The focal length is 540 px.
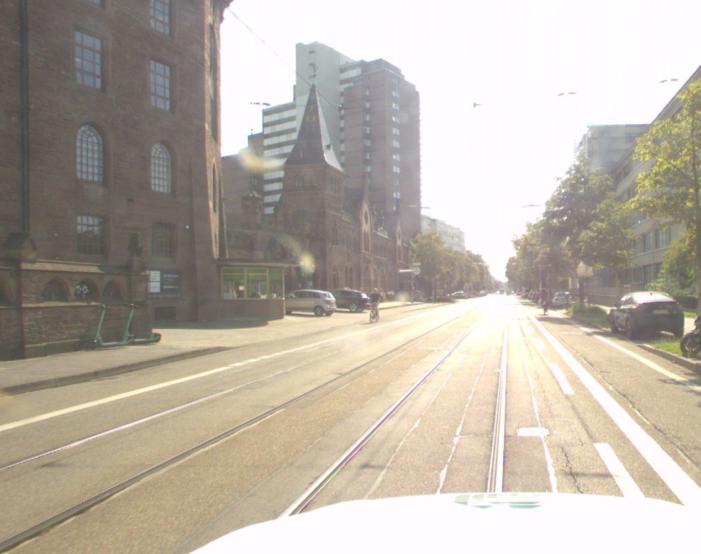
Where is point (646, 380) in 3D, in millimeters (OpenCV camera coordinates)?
(4997, 1751, 8162)

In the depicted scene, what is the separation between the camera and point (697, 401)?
6.47m

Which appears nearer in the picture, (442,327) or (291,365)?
(291,365)

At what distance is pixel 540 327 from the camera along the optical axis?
2095cm

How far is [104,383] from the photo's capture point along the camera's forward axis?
1138 cm

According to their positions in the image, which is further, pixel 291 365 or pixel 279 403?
pixel 291 365

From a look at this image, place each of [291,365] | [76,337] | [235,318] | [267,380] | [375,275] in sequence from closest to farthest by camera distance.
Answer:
[267,380], [291,365], [76,337], [235,318], [375,275]

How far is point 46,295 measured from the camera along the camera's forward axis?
50.7 ft

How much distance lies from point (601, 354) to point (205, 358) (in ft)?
32.3

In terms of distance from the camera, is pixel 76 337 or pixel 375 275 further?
pixel 375 275

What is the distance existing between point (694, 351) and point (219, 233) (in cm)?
2805

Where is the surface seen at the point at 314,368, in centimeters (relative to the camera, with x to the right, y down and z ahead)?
(-63, 185, 1148)

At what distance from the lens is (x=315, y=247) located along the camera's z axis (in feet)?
151

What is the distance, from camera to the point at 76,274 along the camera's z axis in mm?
16157

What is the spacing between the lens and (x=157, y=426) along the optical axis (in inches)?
275

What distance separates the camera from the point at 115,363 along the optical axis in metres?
13.7

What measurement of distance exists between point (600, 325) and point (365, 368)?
14222 mm

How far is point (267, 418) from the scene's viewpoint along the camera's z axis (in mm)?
6967

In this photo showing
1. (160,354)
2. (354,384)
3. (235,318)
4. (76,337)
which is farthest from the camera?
(235,318)

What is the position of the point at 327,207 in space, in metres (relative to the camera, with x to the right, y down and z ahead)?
(-1.48, -5.75, 47.23)

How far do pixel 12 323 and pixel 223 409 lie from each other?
8704 millimetres

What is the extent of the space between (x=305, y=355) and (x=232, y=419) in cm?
690

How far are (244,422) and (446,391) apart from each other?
2.90m
